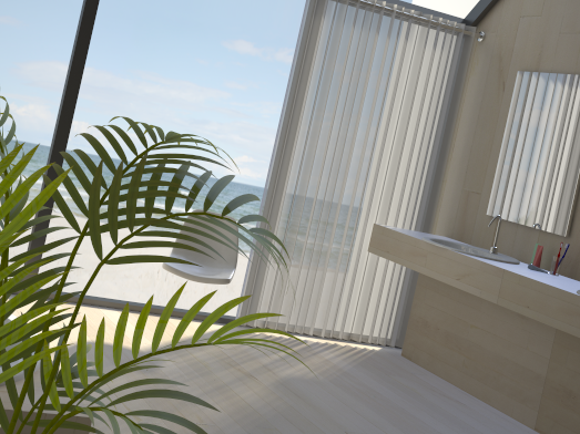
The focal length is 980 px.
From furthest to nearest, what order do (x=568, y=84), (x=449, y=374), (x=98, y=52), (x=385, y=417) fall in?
(x=98, y=52)
(x=449, y=374)
(x=568, y=84)
(x=385, y=417)

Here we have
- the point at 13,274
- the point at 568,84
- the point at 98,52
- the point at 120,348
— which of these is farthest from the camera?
the point at 98,52

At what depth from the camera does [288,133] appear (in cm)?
585

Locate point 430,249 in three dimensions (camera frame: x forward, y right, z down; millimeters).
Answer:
(5558, 763, 170)

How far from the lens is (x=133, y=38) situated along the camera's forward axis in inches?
612

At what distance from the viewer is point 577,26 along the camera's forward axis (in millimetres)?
5575

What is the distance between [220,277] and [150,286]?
1124 cm

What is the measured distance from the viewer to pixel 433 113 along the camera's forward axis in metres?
6.23

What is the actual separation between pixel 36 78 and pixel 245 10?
3.60 meters

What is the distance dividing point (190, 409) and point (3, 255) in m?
2.59

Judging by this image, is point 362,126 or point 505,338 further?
point 362,126

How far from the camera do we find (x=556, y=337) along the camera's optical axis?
523 cm

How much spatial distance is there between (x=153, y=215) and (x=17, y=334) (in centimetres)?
1462

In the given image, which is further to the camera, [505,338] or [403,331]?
[403,331]

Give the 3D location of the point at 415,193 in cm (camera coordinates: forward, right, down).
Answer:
(627, 77, -16)

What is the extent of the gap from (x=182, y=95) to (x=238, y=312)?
10449 millimetres

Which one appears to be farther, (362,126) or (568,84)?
(362,126)

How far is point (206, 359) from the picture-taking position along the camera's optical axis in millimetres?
5023

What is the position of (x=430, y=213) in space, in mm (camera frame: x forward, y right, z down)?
(6342, 876, -34)

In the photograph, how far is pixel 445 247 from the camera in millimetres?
5436

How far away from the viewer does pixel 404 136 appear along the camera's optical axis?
6143 millimetres

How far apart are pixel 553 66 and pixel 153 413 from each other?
4.62 metres

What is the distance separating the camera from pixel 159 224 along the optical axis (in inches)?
67.6
